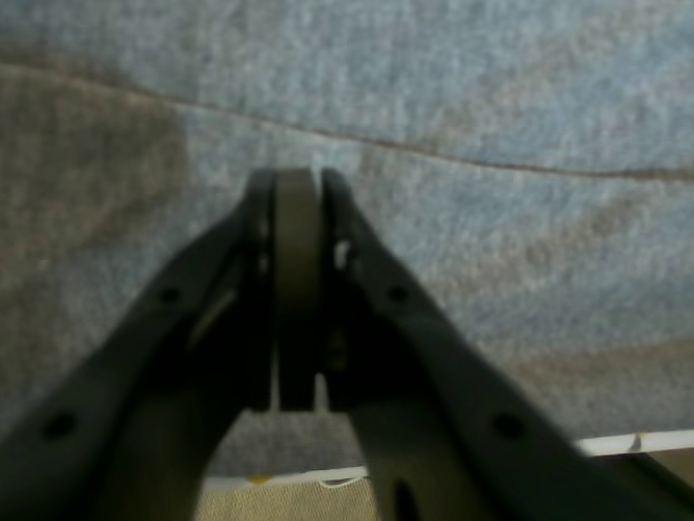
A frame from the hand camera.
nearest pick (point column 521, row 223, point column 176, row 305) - Point column 176, row 305.
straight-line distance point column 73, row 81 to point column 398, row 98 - 81 mm.
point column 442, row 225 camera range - 168 mm.
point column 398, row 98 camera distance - 151 mm.
